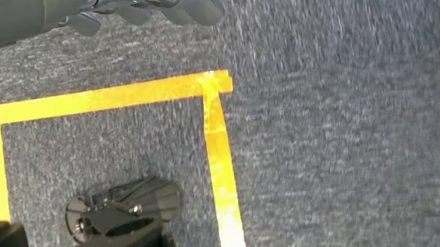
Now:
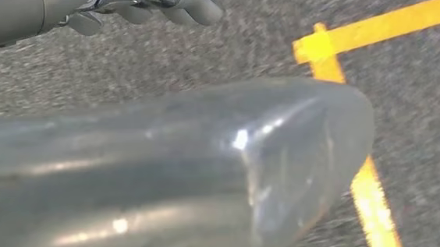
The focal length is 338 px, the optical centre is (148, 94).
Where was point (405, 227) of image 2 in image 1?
out of view
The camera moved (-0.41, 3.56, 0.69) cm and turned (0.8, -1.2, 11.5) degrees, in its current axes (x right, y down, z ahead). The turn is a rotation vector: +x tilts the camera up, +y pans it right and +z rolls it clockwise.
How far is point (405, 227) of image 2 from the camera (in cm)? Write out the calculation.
In image 1: out of view, so can't triangulate
Depth ≈ 52.0 cm
